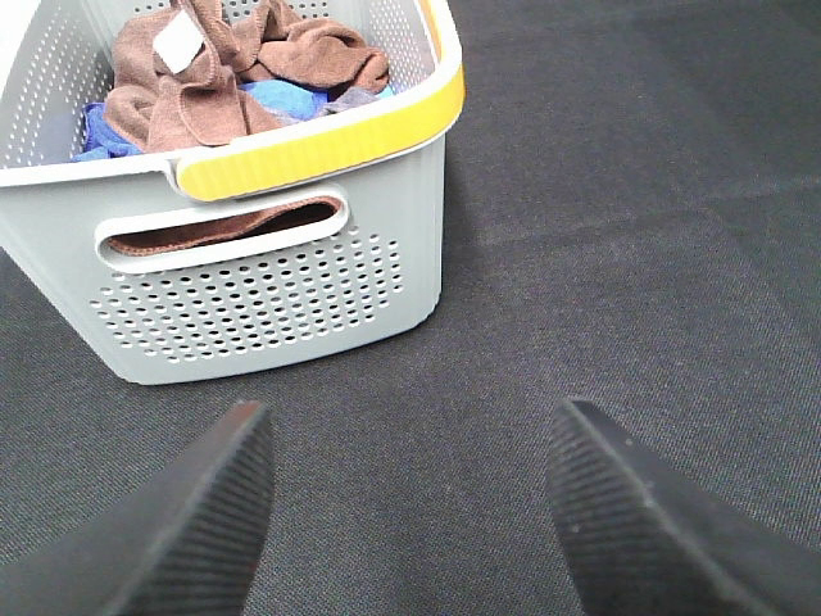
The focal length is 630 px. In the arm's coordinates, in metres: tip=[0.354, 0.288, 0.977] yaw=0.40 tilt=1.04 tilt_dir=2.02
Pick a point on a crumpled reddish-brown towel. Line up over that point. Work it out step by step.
Crumpled reddish-brown towel: pixel (193, 103)
Spot straight below the gripper: below the image
Error right in the image ≈ -0.153 m
Error up in the image ≈ 0.308 m
Image right, in the arm's axes = (cos(yaw), sin(yaw)) = (cos(0.40), sin(0.40)) = (0.921, 0.389)
Image up, in the arm's axes = (-sin(yaw), cos(yaw)) = (-0.389, 0.921)
Move = error right * image right + error up * image up = -0.153 * (0.921, 0.389) + 0.308 * (-0.389, 0.921) = (-0.261, 0.224) m
New position = tip + move = (0.354, 0.288) + (-0.261, 0.224) = (0.093, 0.512) m
Distance to move = sqrt((-0.261)^2 + 0.224^2) = 0.344 m
Lined up already (within 0.02 m)? 0.344 >= 0.02, so no
